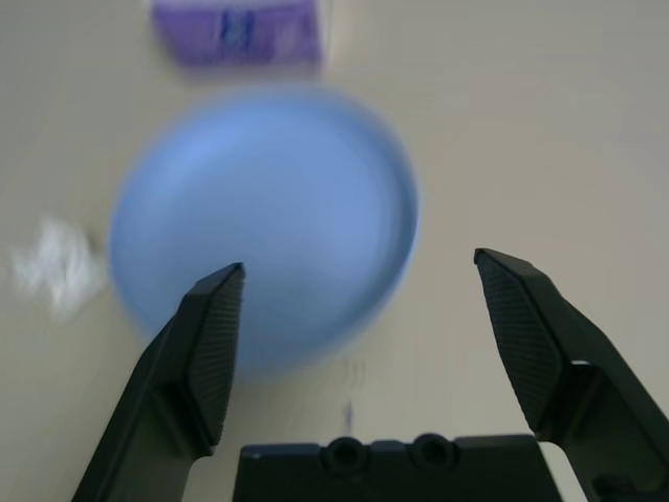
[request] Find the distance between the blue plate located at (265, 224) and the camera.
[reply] It's roughly 28.1 cm from the lens.
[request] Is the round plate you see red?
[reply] No, it's blue.
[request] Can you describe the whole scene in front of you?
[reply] A round blue plate with nothing on it rests on a pale beige surface, with a crumpled white item to its left and a purple and white item, partly cut off, at the top. My two black gripper fingers are open in the foreground, the left one overlapping the plate's edge in view. The right side of the surface is mostly bare, and the picture is blurry.
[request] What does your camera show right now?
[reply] A blurry view of an empty blue plate on a pale surface, with a purple packet-like item, something white and crumpled, and the black gripper fingers around it.
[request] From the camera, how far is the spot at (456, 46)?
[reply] Looks like 32.3 cm.
